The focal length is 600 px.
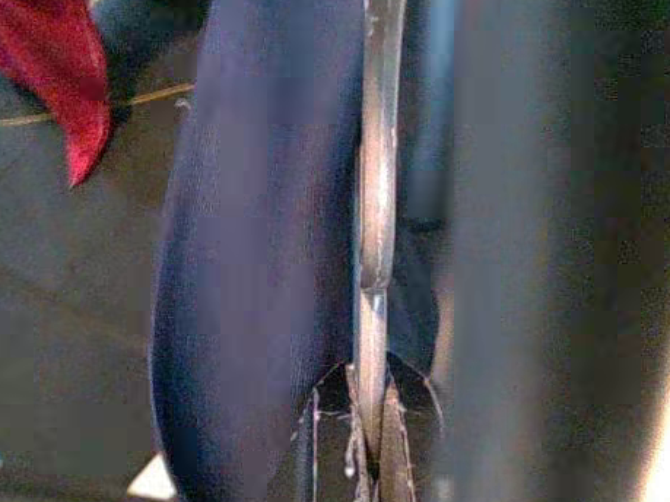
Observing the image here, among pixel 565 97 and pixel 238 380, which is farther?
pixel 238 380

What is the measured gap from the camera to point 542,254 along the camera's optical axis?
70mm

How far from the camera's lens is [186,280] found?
0.397ft

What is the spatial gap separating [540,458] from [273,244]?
6.5 cm

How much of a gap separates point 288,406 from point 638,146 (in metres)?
0.071

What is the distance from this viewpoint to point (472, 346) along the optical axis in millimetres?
77

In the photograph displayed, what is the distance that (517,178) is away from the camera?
0.072 meters

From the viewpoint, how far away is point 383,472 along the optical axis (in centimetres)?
7.9

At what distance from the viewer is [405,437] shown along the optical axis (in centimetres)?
7.7

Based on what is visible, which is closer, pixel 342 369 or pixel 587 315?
pixel 587 315

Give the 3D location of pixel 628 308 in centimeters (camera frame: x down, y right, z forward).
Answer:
(0.7, 3.3, 6.8)

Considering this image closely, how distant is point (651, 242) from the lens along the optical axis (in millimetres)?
68

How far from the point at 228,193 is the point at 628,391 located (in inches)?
3.23

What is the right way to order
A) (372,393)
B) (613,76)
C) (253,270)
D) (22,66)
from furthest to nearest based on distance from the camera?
(22,66)
(253,270)
(372,393)
(613,76)

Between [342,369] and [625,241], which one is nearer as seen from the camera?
[625,241]

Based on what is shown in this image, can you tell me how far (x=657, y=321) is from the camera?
6.9cm

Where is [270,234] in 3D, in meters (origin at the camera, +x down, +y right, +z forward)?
(-0.003, -0.013, 0.118)

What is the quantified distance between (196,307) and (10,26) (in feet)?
3.695

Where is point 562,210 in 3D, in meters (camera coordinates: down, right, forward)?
(-0.005, 0.026, 0.068)

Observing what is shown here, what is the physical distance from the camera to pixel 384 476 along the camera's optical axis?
7.8 centimetres

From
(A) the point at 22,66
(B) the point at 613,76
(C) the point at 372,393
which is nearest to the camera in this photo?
(B) the point at 613,76
